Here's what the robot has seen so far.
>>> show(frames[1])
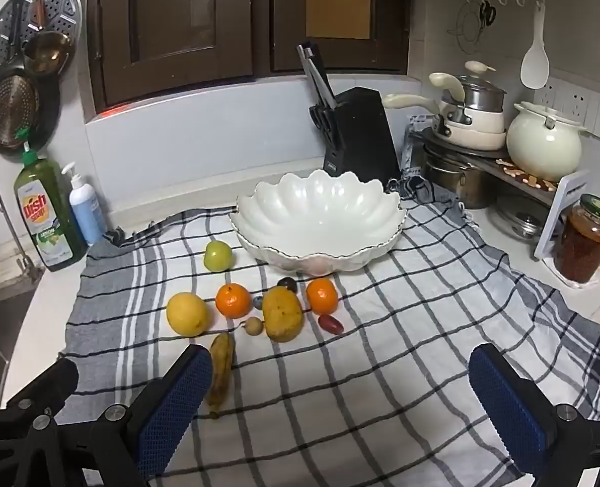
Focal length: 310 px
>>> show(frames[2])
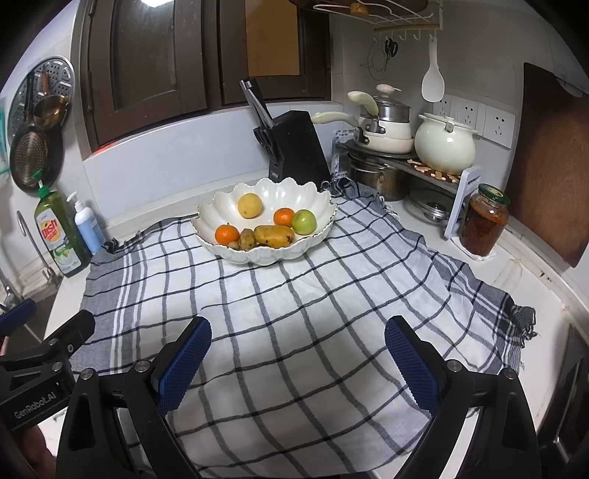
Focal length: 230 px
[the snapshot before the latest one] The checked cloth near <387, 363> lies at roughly 33 cm from the camera.
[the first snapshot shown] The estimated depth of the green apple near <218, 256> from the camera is 46 cm.
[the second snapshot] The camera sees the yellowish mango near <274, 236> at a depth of 40 cm.
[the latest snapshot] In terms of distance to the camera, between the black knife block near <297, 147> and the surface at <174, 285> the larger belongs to the black knife block near <297, 147>.
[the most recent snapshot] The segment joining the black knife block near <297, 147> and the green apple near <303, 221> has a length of 21 cm.
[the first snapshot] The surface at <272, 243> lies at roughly 53 cm from the camera.
